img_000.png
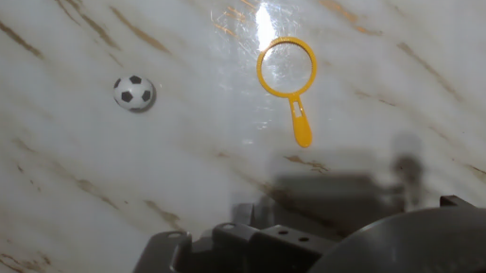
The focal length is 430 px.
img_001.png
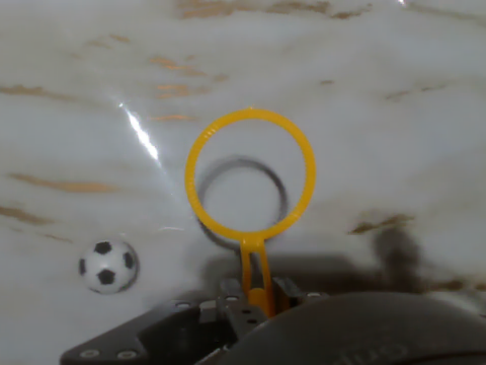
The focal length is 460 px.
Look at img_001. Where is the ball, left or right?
Left
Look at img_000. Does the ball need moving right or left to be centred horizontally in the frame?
Right
